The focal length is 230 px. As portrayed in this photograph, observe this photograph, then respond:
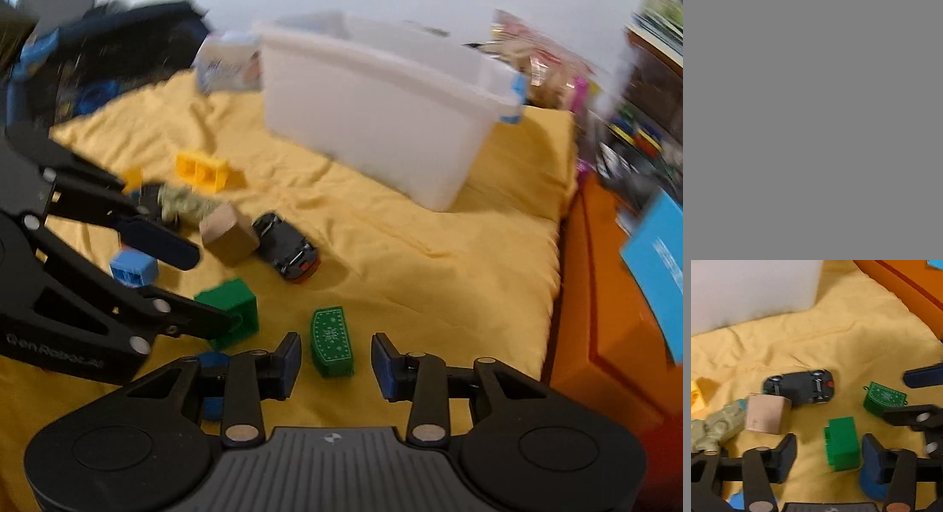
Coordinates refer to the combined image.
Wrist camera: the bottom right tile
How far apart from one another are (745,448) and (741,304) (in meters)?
0.184

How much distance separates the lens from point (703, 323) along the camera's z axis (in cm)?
27.1

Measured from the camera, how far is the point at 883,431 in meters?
0.201

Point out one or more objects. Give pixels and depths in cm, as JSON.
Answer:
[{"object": "wrinkled yellow cloth", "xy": [861, 333], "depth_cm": 28.3}]

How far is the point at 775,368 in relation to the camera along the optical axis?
0.237 m

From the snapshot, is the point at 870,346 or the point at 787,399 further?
the point at 870,346

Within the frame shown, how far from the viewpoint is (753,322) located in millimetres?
301

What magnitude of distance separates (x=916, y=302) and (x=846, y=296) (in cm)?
11.6

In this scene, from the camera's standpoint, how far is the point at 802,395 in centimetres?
20.9

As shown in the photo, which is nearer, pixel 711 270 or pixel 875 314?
pixel 711 270

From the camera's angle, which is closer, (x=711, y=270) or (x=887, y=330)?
(x=711, y=270)

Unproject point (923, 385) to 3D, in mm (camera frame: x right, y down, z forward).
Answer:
(94, -1, 192)

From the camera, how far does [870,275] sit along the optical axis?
43.5cm

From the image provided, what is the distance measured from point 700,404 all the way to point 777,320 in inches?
6.33

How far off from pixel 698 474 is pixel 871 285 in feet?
1.260

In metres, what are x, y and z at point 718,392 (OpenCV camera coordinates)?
(-0.097, 0.006, 0.214)

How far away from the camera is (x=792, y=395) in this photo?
0.684ft

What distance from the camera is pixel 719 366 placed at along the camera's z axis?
0.241 metres
